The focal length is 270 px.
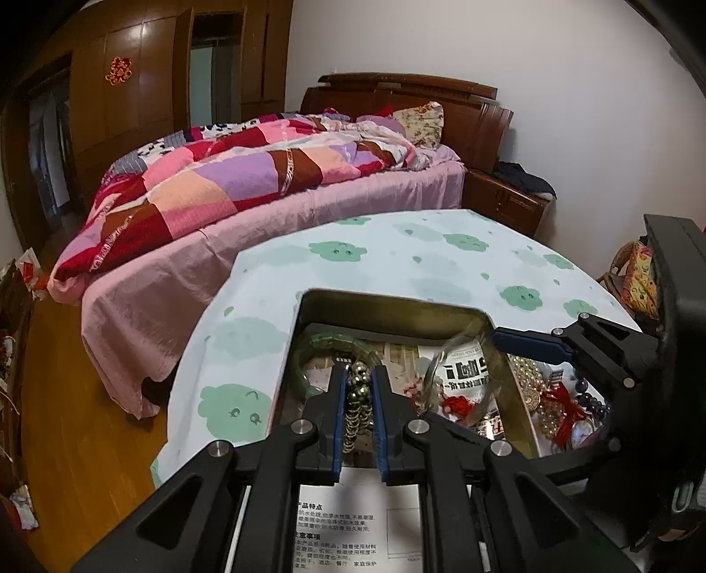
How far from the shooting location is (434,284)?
290mm

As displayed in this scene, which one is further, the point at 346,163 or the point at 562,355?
the point at 346,163

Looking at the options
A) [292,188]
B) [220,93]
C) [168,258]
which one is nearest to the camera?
[168,258]

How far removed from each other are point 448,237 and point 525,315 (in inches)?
6.23

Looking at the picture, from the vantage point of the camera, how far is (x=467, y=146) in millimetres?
1420

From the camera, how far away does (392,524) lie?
0.374 feet

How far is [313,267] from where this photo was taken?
0.284 metres

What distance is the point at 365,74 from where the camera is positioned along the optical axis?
171.7 centimetres

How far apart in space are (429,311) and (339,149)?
3.415ft

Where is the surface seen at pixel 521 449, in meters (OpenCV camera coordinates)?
(0.103, 0.091, 0.128)

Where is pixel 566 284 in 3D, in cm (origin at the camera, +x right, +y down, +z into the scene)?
(31.6, -3.0, 31.8)

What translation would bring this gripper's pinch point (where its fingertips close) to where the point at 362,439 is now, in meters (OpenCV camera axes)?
(0.004, 0.049, 0.023)

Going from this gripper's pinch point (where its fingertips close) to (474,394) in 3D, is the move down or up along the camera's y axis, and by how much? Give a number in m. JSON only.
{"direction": "down", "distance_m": 0.035}

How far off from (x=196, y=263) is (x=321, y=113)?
2.216 metres

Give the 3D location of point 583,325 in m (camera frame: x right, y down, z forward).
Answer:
(0.146, 0.014, 0.128)

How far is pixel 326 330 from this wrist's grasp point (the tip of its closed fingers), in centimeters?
8.9

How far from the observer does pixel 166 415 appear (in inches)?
26.73

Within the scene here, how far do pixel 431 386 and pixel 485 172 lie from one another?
1702 mm

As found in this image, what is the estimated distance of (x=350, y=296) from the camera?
7.86 inches

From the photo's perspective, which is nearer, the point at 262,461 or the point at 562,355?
the point at 262,461

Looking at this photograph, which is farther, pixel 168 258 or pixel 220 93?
pixel 220 93

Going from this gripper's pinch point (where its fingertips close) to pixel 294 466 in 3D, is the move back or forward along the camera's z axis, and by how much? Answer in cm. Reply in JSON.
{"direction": "back", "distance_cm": 6.8}

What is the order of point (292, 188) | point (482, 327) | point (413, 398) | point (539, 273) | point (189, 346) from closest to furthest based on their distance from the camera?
point (413, 398), point (482, 327), point (189, 346), point (539, 273), point (292, 188)

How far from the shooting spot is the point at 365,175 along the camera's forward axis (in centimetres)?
103.1

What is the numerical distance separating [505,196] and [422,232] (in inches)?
52.03

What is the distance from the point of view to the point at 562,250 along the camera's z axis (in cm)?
146.4

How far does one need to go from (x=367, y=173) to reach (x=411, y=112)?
917mm
